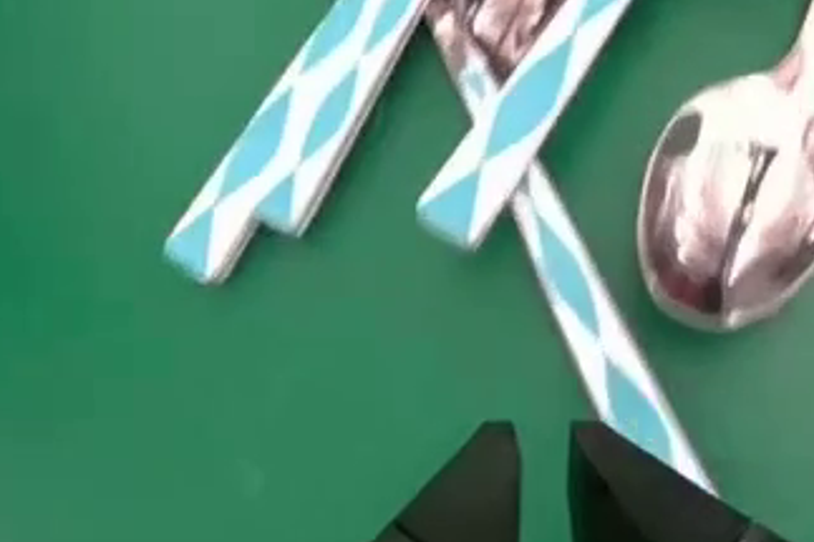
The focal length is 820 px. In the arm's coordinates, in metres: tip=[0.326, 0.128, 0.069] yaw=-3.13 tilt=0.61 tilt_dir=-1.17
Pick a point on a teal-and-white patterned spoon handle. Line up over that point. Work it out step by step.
Teal-and-white patterned spoon handle: pixel (280, 165)
Where the gripper would land: (597, 464)
Offset right in the picture ≈ -0.070 m
Offset up in the picture ≈ 0.069 m
Picture right, in the arm's axes = (cos(yaw), sin(yaw)) = (cos(-3.13), sin(-3.13)) = (-1.000, -0.012)
Picture up, in the arm's axes = (-sin(yaw), cos(yaw)) = (0.012, -1.000)
Move = offset right * picture right + offset up * picture up = -0.070 * (-1.000, -0.012) + 0.069 * (0.012, -1.000) = (0.071, -0.068) m
Goal = tip + move = (0.326, 0.128) + (0.071, -0.068) = (0.397, 0.060) m
Length of the move = sqrt(0.071^2 + (-0.068)^2) = 0.098 m
Lined up before moving (within 0.02 m)? 0.098 >= 0.02, so no
